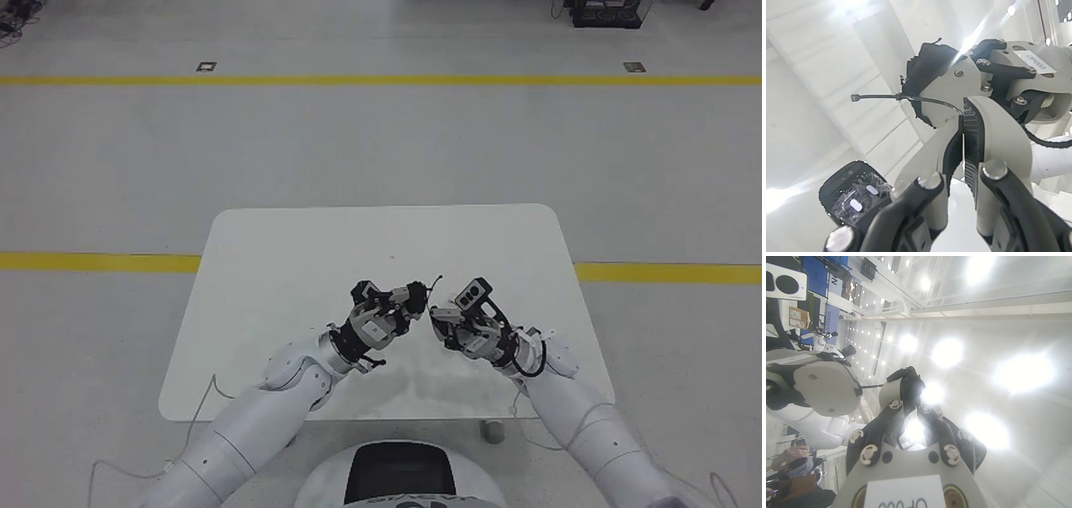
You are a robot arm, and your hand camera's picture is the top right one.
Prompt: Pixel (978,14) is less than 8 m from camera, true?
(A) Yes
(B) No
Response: (A) Yes

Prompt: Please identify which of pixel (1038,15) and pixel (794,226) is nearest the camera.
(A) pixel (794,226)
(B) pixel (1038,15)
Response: (A) pixel (794,226)

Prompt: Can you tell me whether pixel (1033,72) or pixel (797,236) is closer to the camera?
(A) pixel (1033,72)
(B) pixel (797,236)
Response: (A) pixel (1033,72)

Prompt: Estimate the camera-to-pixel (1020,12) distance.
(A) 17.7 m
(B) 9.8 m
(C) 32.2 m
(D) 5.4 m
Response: (D) 5.4 m

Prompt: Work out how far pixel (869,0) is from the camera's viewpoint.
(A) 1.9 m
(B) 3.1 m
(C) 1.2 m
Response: (B) 3.1 m

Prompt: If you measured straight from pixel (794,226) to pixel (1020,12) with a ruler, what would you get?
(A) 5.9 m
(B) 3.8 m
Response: (A) 5.9 m

